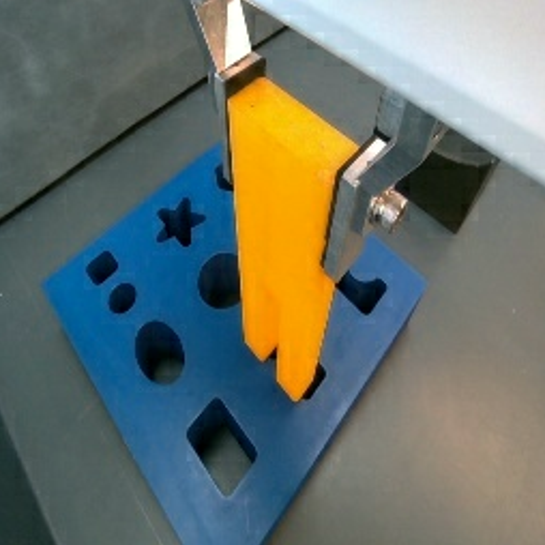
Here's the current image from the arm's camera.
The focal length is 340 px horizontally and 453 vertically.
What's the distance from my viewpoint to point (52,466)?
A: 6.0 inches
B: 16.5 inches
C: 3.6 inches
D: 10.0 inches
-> D: 10.0 inches
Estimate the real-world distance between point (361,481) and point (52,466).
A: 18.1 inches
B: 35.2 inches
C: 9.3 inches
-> C: 9.3 inches
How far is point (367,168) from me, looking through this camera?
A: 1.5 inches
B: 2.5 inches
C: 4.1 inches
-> C: 4.1 inches
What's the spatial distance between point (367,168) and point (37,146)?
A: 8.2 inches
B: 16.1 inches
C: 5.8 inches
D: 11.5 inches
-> B: 16.1 inches
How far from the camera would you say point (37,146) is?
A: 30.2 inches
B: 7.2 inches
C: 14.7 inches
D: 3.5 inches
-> C: 14.7 inches
